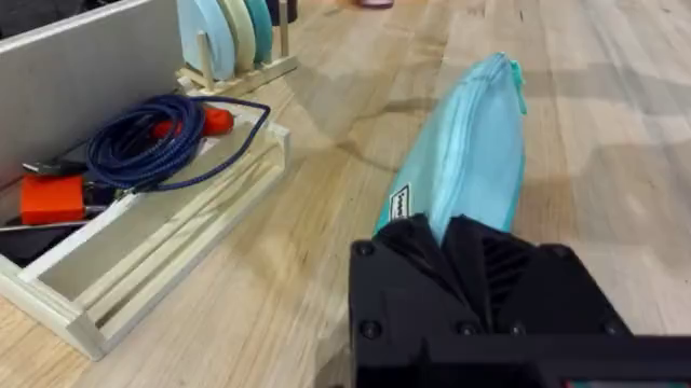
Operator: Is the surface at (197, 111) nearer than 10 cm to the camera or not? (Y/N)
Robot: N.
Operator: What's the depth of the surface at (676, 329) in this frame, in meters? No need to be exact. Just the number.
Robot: 0.25
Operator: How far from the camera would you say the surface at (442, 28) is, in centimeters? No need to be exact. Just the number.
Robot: 57
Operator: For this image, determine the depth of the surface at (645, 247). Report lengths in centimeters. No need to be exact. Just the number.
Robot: 30
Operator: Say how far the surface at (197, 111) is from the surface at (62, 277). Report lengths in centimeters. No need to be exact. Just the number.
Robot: 13
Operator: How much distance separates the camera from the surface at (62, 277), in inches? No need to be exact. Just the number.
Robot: 8
